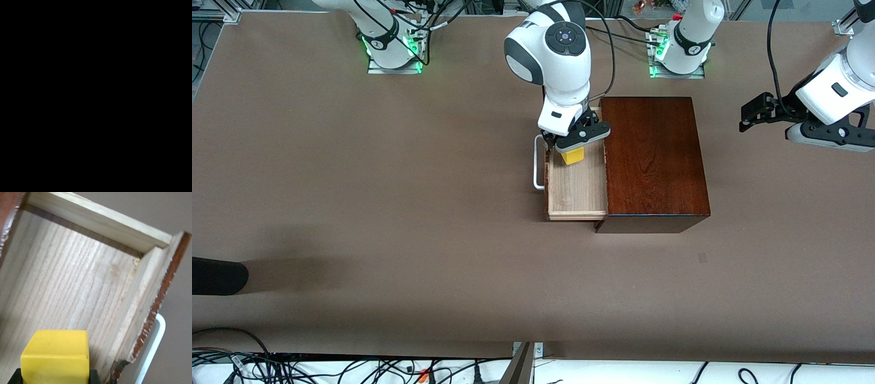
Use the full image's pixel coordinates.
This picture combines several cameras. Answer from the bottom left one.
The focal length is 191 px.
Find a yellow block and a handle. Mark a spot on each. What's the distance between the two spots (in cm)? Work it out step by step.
Yellow block: at (55, 369), depth ~ 13.5 cm
Handle: at (148, 356), depth ~ 22.7 cm
Difference across the image ~ 10.6 cm
Depth difference = 22.7 - 13.5 = 9.2 cm
Straight-line distance = sqrt(difference across the image**2 + depth difference**2) = sqrt(10.6**2 + 9.2**2) = 14.0 cm
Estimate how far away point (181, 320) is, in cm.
36.4
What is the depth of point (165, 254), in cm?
20.2
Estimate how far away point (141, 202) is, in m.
0.366
